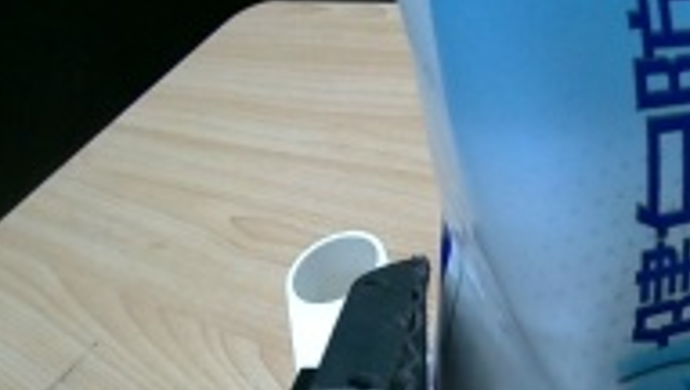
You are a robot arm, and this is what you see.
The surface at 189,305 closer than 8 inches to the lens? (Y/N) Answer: N.
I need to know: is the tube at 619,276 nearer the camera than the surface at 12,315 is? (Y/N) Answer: Y.
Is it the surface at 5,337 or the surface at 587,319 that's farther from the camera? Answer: The surface at 5,337.
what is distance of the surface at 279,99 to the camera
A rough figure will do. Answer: ~18 inches.
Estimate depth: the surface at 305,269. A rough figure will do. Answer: ~7 inches.
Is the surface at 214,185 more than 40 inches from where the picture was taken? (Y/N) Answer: N.
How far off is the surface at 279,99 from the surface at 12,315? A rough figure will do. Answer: ~7 inches.
